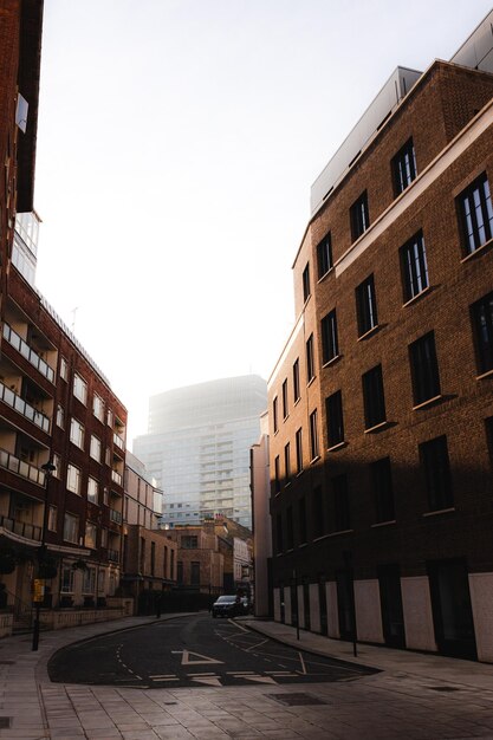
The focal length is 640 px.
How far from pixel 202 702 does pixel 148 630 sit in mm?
26207

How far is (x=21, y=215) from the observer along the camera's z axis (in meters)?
47.3

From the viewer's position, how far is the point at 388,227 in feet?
78.5

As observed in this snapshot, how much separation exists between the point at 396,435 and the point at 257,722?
46.6ft

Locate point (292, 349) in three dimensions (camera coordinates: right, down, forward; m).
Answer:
(2.61, -1.17, 35.94)

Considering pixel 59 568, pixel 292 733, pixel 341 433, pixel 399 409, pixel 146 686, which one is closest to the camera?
pixel 292 733

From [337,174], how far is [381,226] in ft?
27.5

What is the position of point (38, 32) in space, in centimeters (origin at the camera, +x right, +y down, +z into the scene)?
(-689, -1117, 2105)

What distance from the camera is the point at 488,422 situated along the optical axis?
17906 millimetres

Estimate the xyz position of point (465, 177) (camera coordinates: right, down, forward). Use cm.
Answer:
(676, -594, 1966)

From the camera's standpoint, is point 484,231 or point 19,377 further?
point 19,377

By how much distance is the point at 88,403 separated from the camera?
47.6 m

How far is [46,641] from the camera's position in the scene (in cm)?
2627

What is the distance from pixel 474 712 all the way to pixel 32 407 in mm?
30757

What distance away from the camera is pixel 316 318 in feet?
96.8

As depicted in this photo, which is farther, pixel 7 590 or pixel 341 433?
pixel 7 590

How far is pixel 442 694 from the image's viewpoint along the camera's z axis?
1202 centimetres

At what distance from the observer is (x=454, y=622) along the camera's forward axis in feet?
60.6

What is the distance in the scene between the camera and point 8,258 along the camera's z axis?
29422 millimetres

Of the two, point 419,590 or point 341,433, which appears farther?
point 341,433

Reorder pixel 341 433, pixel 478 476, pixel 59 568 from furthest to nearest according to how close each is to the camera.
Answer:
1. pixel 59 568
2. pixel 341 433
3. pixel 478 476

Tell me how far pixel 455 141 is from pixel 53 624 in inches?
1180

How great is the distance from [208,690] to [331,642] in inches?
483
